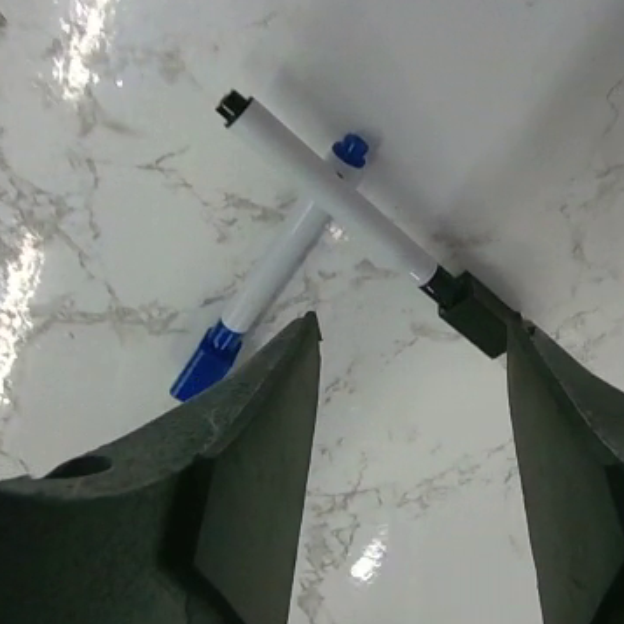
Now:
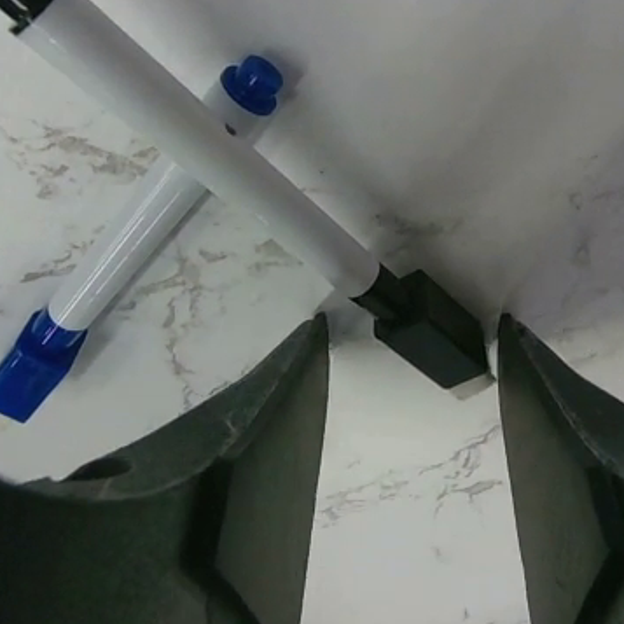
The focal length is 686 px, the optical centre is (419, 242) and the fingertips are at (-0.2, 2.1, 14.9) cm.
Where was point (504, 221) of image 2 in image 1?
[519, 231]
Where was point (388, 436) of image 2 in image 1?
[459, 419]
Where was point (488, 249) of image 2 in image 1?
[512, 253]
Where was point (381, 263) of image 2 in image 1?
[441, 266]
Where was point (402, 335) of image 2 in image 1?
[457, 312]
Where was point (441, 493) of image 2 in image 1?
[507, 476]
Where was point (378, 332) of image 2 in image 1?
[442, 318]
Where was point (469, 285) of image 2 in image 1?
[503, 281]
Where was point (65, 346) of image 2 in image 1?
[230, 349]
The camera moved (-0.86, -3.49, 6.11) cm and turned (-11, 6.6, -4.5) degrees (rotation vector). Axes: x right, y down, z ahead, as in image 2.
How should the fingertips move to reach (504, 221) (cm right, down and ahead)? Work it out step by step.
Match in image 1: (519, 231)
Lens distortion: small
Without the rotation = (519, 231) rotated by (11, -6.6, 4.5) degrees = (446, 103)
Shift in y = 103 - 221 = -118 px
Pixels from centre = 103 - 242 = -139 px
Depth = (focal length * move down - pixels from centre * move ahead) / shift = (686 * (-3.49) - (-139) * 6.11) / (-118) = (-2394.14 - (-849.29)) / (-118) = -1544.85 / (-118) = 13.1 cm
Right of the camera = (x - centre x) * depth / focal length = (504 - 419) * 13.1 / 686 = 1.6 cm
Down from the camera = (y - centre y) * depth / focal length = (221 - 242) * 13.1 / 686 = -0.4 cm
From the fingertips = (right, down, depth) - fingertips = (1.6, -0.4, 13.1) - (-0.2, 2.1, 14.9) = (1.8, -2.5, -1.8) cm
Between the fingers? no
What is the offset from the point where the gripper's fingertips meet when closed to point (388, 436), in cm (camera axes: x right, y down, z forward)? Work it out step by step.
Match in image 1: (459, 419)
Lens distortion: small
Without the rotation = (459, 419) rotated by (11, -6.6, 4.5) degrees = (371, 283)
Shift in y = 283 - 436 = -153 px
Pixels from centre = 283 - 242 = 41 px
Depth = (focal length * move down - pixels from centre * move ahead) / shift = (686 * (-3.49) - 41 * 6.11) / (-153) = (-2394.14 - 250.51) / (-153) = -2644.65 / (-153) = 17.3 cm
Right of the camera = (x - centre x) * depth / focal length = (388 - 419) * 17.3 / 686 = -0.8 cm
Down from the camera = (y - centre y) * depth / focal length = (436 - 242) * 17.3 / 686 = 4.9 cm
From the fingertips = (right, down, depth) - fingertips = (-0.8, 4.9, 17.3) - (-0.2, 2.1, 14.9) = (-0.6, 2.8, 2.4) cm
Between the fingers? no
